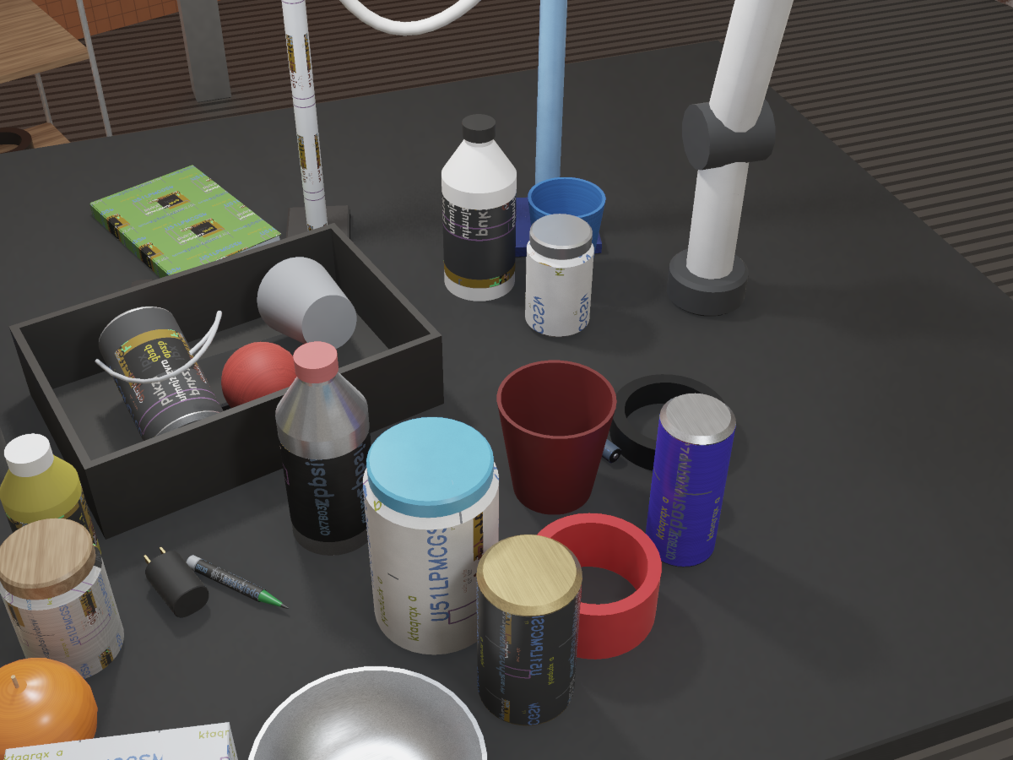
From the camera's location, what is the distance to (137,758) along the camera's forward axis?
0.711 meters

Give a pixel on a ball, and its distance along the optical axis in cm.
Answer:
(257, 372), 99.6 cm

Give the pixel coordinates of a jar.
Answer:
(559, 275)

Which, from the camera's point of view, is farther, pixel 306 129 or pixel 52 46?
pixel 52 46

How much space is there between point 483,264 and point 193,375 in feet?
0.996

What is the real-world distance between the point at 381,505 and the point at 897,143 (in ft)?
9.062

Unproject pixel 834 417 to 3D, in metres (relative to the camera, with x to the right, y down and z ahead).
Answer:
(0.282, 0.032, 1.057)

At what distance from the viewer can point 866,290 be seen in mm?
1199

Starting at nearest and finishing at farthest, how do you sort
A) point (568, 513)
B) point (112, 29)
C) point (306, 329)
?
point (568, 513)
point (306, 329)
point (112, 29)

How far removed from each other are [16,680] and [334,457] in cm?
24.9

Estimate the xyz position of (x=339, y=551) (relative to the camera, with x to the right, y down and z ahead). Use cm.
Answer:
(-12.6, 13.0, 93.1)

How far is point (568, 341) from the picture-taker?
1.134 m

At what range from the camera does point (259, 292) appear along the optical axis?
3.556 feet

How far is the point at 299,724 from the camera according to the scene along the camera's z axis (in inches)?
31.19

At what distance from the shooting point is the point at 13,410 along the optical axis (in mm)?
1054

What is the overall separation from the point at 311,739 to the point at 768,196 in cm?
80.1

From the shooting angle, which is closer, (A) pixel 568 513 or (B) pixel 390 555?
(B) pixel 390 555

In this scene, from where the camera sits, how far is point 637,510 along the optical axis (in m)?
0.971

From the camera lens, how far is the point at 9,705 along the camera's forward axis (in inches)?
29.28
